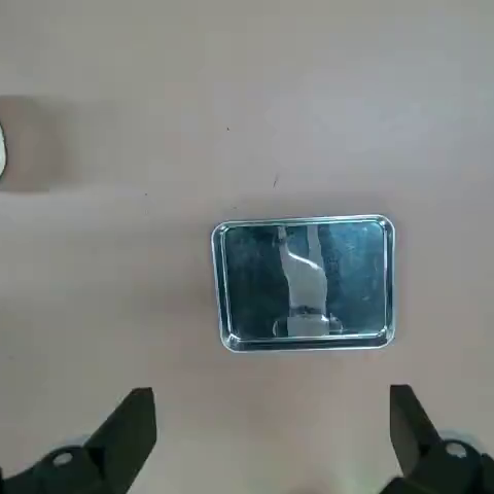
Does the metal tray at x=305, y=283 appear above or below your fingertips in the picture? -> above
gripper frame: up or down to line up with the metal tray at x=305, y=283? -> down
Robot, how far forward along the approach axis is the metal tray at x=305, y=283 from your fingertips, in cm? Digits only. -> 44.4
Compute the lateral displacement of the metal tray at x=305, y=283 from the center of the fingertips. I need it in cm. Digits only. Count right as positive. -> 1.8
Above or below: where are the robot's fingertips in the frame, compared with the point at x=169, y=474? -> above
